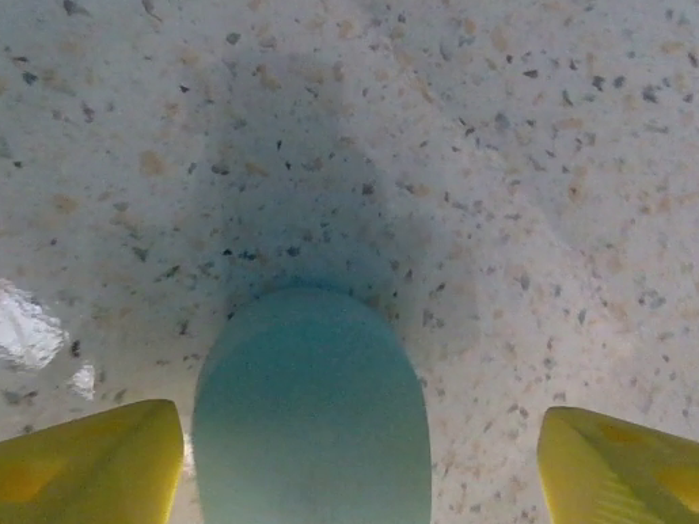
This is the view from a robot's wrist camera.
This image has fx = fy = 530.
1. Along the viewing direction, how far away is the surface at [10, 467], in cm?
Around 7.0 centimetres.
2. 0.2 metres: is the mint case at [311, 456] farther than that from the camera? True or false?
False.
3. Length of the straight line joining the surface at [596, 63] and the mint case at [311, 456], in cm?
Around 9.3 centimetres.
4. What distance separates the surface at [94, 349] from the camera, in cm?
Around 10.5 centimetres.
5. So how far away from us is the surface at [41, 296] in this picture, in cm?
Around 10.0 centimetres.
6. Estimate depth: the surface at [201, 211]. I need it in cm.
Around 10.1 centimetres.
